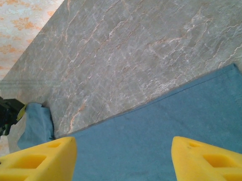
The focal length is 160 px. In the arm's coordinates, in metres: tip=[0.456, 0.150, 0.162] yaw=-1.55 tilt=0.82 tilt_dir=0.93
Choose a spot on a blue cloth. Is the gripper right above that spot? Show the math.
Blue cloth: pixel (163, 121)
Where the gripper would land: (197, 112)
Gap right in the picture ≈ -0.045 m
Gap up in the picture ≈ -0.018 m
Picture right, in the arm's axes = (cos(yaw), sin(yaw)) = (cos(-1.55), sin(-1.55)) = (0.021, -1.000)
Picture up, in the arm's axes = (-sin(yaw), cos(yaw)) = (1.000, 0.021)
Move = gap right * picture right + gap up * picture up = -0.045 * (0.021, -1.000) + (-0.018) * (1.000, 0.021) = (-0.019, 0.045) m
Goal = tip + move = (0.456, 0.150) + (-0.019, 0.045) = (0.437, 0.195) m
Distance to move = sqrt((-0.019)^2 + 0.045^2) = 0.049 m
Lined up (within 0.02 m)? 0.049 >= 0.02, so no
